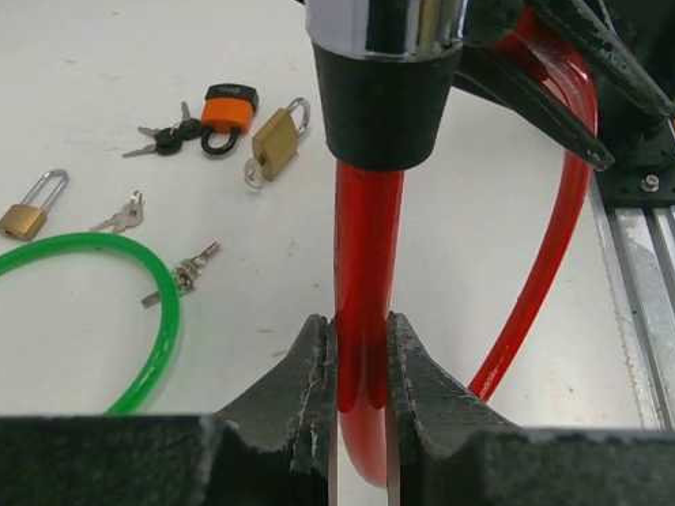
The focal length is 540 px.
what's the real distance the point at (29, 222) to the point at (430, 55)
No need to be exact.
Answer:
44 cm
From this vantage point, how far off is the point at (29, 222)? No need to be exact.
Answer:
44 cm
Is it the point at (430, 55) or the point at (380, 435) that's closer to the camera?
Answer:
The point at (430, 55)
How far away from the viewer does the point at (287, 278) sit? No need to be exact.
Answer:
40 cm
